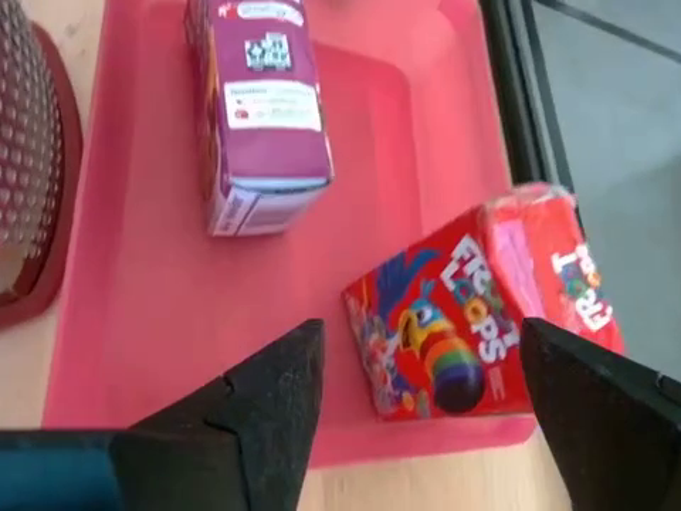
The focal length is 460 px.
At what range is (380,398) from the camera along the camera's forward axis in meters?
0.230

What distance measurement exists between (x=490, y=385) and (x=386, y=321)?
0.202 ft

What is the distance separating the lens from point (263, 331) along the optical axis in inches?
9.07

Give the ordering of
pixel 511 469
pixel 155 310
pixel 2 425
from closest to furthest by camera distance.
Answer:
1. pixel 2 425
2. pixel 155 310
3. pixel 511 469

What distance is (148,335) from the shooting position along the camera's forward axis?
211mm

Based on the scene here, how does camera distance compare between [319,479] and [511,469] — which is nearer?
[319,479]

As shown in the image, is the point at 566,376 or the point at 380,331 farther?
the point at 380,331

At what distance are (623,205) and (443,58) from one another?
1711 millimetres

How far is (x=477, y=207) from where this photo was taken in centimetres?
15.4

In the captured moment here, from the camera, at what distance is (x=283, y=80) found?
18.1 centimetres

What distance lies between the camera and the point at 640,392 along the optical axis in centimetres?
6.4

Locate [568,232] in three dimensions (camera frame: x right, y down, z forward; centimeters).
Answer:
(8.1, -0.8, 15.6)

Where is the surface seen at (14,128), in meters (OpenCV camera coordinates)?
(-0.109, -0.043, 0.162)

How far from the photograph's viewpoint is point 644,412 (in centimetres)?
6.0

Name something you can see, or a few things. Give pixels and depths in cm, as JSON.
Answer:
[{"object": "pink carton", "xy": [261, 115], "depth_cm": 17.5}]

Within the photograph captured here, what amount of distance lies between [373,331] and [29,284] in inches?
5.79

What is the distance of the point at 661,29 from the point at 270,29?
9.446 ft

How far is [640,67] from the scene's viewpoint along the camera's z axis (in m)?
2.065
